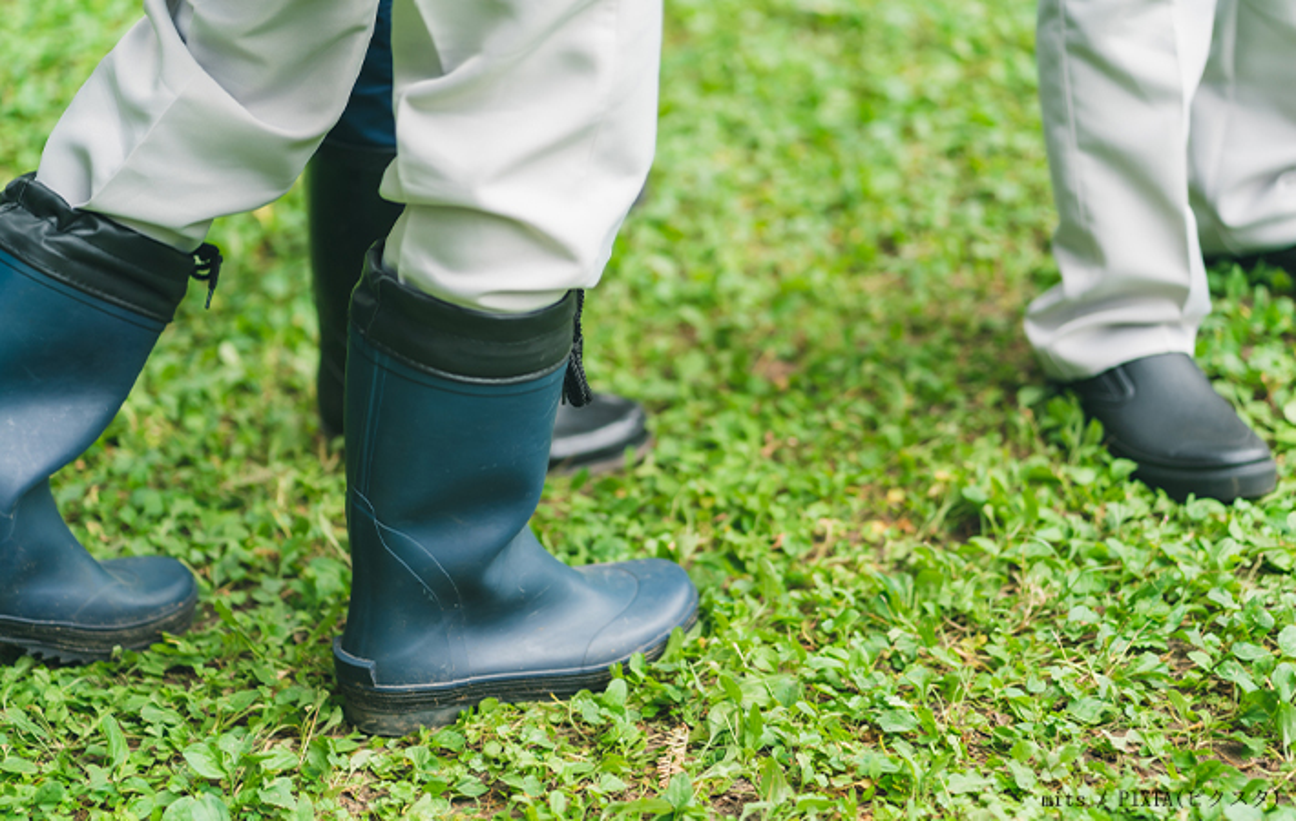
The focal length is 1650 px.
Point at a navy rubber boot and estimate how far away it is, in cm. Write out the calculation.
Position in the image: (470, 519)
Endpoints: (378, 249), (506, 697)
Apparent size = √((506 − 378)² + (697 − 249)²) = 466 px
Physical size ≈ 35.4 cm
Distance = focal length × physical size ÷ apparent size = 1650 × 35.4 ÷ 466 = 125.3 cm
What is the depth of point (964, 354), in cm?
186.2
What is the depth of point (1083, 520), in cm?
153.1
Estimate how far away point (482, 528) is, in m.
1.26
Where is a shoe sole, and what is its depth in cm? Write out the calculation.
Position in the image: (470, 694)
Endpoints: (345, 716), (696, 621)
Apparent size = √((696 − 345)² + (716 − 621)²) = 364 px
Physical size ≈ 28.5 cm
Distance = focal length × physical size ÷ apparent size = 1650 × 28.5 ÷ 364 = 129.2 cm
